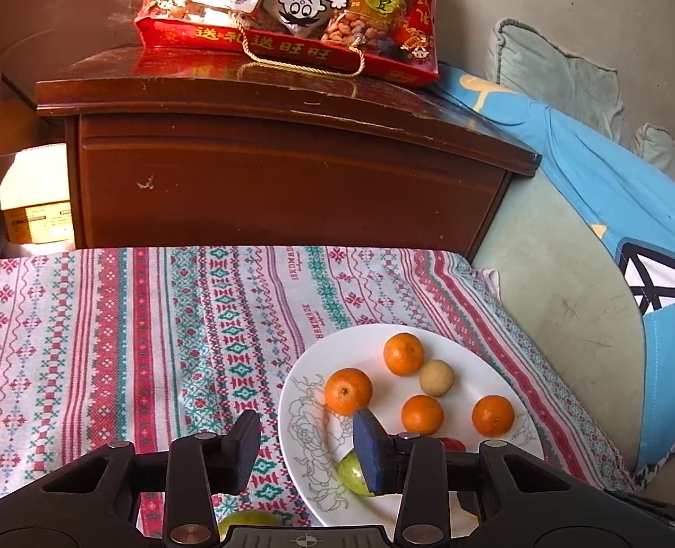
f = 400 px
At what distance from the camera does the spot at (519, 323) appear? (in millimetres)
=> 424 mm
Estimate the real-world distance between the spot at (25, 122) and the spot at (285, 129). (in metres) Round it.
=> 0.48 m
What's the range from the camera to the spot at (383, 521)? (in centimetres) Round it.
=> 20 cm
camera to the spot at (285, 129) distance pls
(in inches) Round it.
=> 13 in
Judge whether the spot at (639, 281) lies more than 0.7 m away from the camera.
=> no
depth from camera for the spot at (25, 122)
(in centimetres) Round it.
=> 45 cm
